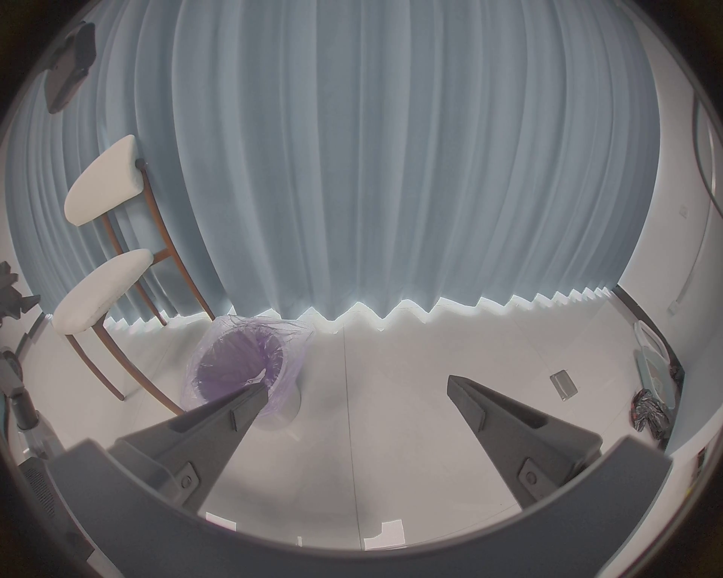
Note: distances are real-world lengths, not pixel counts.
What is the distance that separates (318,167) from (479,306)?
0.841 m

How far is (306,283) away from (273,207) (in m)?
0.309

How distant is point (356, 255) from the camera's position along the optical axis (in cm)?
67.5

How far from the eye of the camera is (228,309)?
30.38 inches

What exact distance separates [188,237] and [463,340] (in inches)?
41.94

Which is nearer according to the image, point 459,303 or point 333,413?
point 333,413

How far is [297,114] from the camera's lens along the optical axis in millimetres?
353

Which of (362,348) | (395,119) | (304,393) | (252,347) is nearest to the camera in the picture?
(395,119)

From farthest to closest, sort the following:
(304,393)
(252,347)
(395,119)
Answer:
(304,393) > (252,347) > (395,119)

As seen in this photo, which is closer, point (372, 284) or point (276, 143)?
point (276, 143)

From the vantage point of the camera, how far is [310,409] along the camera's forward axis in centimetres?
50.9

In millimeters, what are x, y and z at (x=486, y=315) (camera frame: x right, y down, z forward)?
(557, 114, 770)

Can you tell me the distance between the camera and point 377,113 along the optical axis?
14.70 inches

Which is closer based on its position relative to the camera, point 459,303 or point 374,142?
point 374,142

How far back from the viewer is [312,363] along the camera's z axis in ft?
2.101

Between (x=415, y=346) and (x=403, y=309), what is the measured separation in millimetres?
191

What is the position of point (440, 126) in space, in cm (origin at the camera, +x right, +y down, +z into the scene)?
(19.7, -40.2, 37.6)

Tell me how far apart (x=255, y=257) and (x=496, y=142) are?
2.729 ft

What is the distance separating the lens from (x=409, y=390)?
0.558 m

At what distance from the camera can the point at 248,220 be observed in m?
0.529

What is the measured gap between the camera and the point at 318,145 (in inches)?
15.15

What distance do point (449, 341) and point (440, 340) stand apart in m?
0.038

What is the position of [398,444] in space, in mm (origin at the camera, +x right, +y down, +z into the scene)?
(100, 406, 424)
